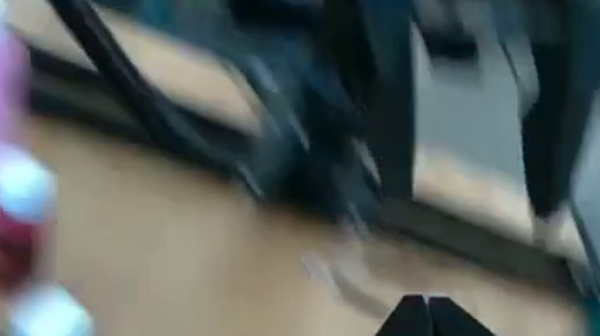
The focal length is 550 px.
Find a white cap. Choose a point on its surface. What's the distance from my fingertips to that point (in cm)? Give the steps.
Where the fingertips would meet: pixel (432, 320), depth: about 10.9 cm
White cap: pixel (19, 181), depth: about 29.8 cm
Forward = object depth - fingertip depth = 29.8 - 10.9 = 18.9 cm
Right of the fingertips: about -20.7 cm
Down from the fingertips: about -4.3 cm
Distance = sqrt(forward^2 + right^2 + down^2) = sqrt(18.9^2 + (-20.7)^2 + (-4.3)^2) = 28.4 cm
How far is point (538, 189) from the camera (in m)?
0.185
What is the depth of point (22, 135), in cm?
44.2
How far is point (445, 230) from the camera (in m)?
0.605
